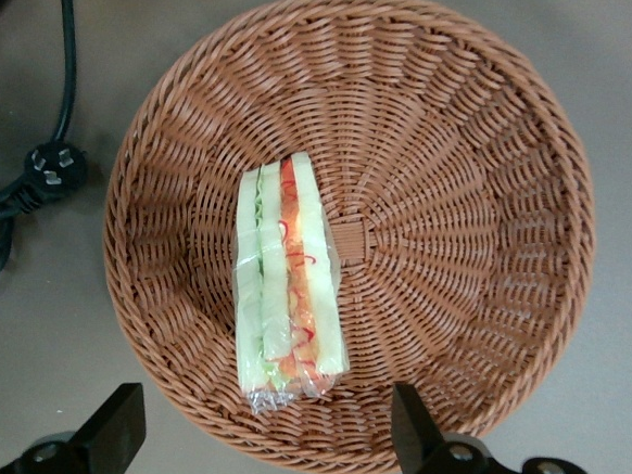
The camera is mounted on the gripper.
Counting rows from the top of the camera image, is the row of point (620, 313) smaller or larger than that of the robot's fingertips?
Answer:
smaller
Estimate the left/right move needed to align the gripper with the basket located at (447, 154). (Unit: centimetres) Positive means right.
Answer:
11.1
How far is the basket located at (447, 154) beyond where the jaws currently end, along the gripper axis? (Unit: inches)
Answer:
5.4
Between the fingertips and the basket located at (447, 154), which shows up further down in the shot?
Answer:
the fingertips
